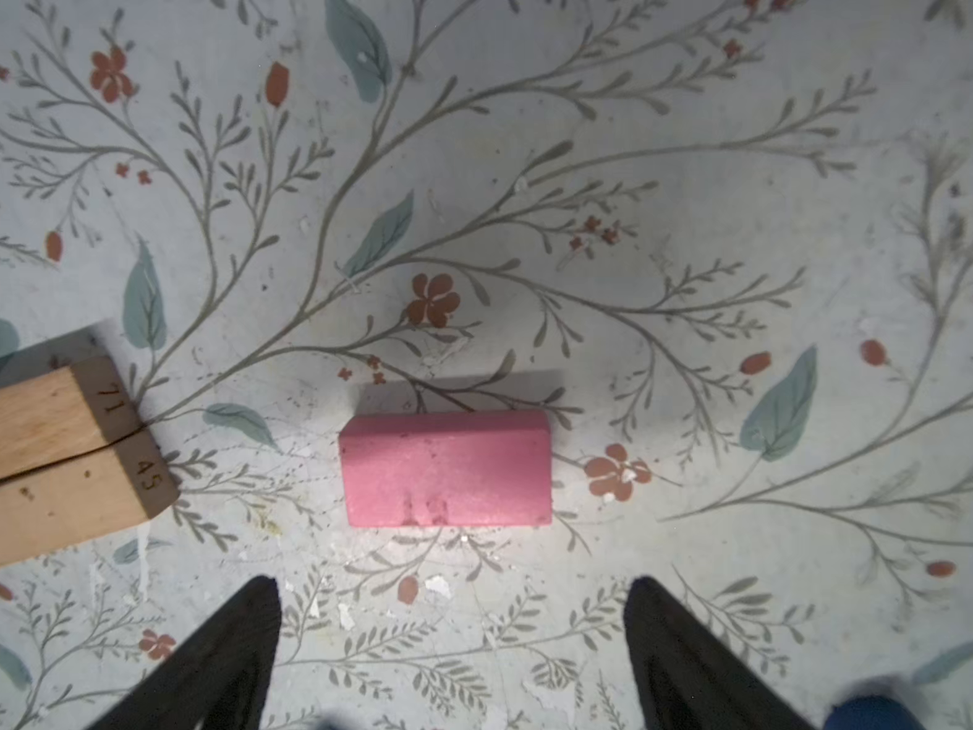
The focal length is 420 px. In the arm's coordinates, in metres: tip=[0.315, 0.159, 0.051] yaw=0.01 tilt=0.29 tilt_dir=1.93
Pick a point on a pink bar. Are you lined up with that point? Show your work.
Pink bar: pixel (446, 469)
Where the gripper would land: (458, 527)
Gap right in the picture ≈ -0.004 m
Gap up in the picture ≈ 0.017 m
Picture right, in the arm's axes = (cos(yaw), sin(yaw)) = (cos(0.01), sin(0.01)) = (1.000, 0.010)
Picture up, in the arm's axes = (-sin(yaw), cos(yaw)) = (-0.010, 1.000)
Move = gap right * picture right + gap up * picture up = -0.004 * (1.000, 0.010) + 0.017 * (-0.010, 1.000) = (-0.004, 0.017) m
Target = tip + move = (0.315, 0.159) + (-0.004, 0.017) = (0.311, 0.176) m
Length of the move = sqrt((-0.004)^2 + 0.017^2) = 0.017 m
Lined up (within 0.02 m)? 0.017 < 0.02, so yes
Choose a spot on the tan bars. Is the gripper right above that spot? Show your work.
Tan bars: pixel (28, 463)
Where the gripper would land: (458, 527)
Gap right in the picture ≈ -0.135 m
Gap up in the picture ≈ 0.013 m
Picture right, in the arm's axes = (cos(yaw), sin(yaw)) = (cos(0.01), sin(0.01)) = (1.000, 0.010)
Picture up, in the arm's axes = (-sin(yaw), cos(yaw)) = (-0.010, 1.000)
Move = gap right * picture right + gap up * picture up = -0.135 * (1.000, 0.010) + 0.013 * (-0.010, 1.000) = (-0.135, 0.012) m
Target = tip + move = (0.315, 0.159) + (-0.135, 0.012) = (0.180, 0.171) m
Length of the move = sqrt((-0.135)^2 + 0.012^2) = 0.136 m
Lined up (within 0.02 m)? 0.136 >= 0.02, so no
